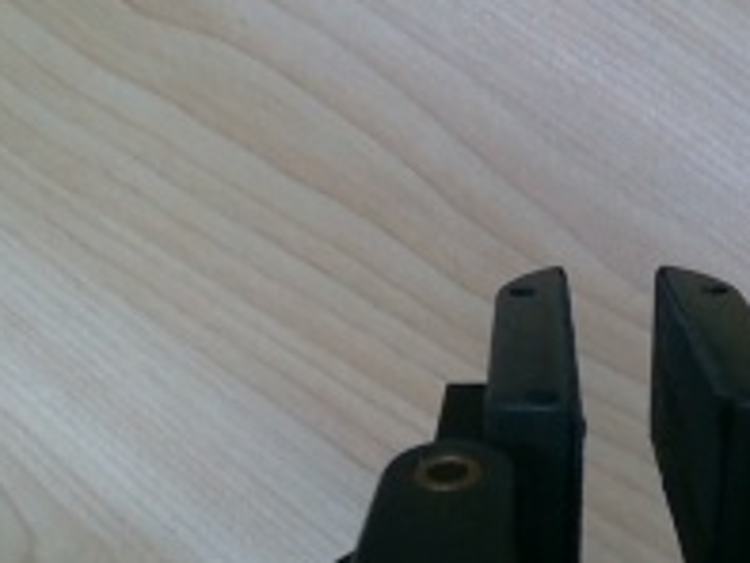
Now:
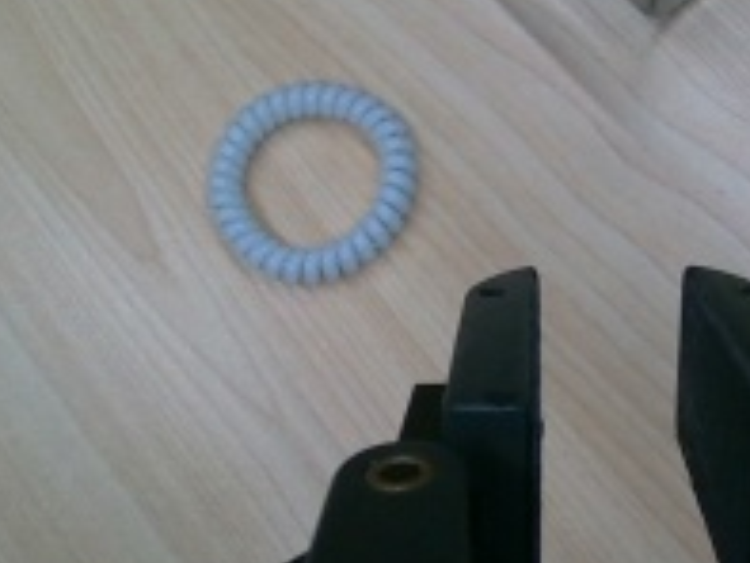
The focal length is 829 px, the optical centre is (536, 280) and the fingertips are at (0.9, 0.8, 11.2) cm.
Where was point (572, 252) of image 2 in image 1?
[96, 119]
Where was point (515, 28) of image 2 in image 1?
out of view
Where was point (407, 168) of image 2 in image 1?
out of view
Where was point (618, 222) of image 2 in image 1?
[139, 76]
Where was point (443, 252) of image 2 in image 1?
out of view
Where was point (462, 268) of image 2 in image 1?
out of view
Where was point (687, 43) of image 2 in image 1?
out of view
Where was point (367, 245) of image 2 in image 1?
out of view
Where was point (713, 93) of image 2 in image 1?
out of view
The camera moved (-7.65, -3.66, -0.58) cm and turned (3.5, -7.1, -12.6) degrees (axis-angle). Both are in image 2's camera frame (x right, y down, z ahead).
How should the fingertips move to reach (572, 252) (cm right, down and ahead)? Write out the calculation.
Match in image 1: (96, 119)
Lens distortion: small
With the camera's turn undone = (96, 119) rotated by (-3.5, 7.1, 12.6) degrees = (260, 103)
Parallax in x = 260 - 572 = -312 px
Pixels from centre = 260 - 536 = -276 px
Depth = (focal length · move right - pixels from centre · move ahead) / parallax = (829 · (-7.65) - (-276) · (-0.58)) / (-312) = (-6341.85 - 160.08) / (-312) = -6501.93 / (-312) = 20.8 cm
Right of the camera = (x - centre x) · depth / focal length = (572 - 536) · 20.8 / 829 = 0.9 cm
Down from the camera = (y - centre y) · depth / focal length = (252 - 280) · 20.8 / 829 = -0.7 cm
From the fingertips = (right, down, depth) - fingertips = (0.9, -0.7, 20.8) - (0.9, 0.8, 11.2) = (0.0, -1.5, 9.6) cm
Between the fingers? no
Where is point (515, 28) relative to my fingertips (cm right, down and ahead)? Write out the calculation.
Match in image 1: out of view, so can't triangulate
Estimated depth ≈ 21.8 cm
Right of the camera = (x - centre x) · depth / focal length = (515 - 536) · 21.8 / 829 = -0.6 cm
Down from the camera = (y - centre y) · depth / focal length = (28 - 280) · 21.8 / 829 = -6.6 cm
From the fingertips = (right, down, depth) - fingertips = (-0.6, -6.6, 21.8) - (0.9, 0.8, 11.2) = (-1.5, -7.4, 10.6) cm
Between the fingers? no
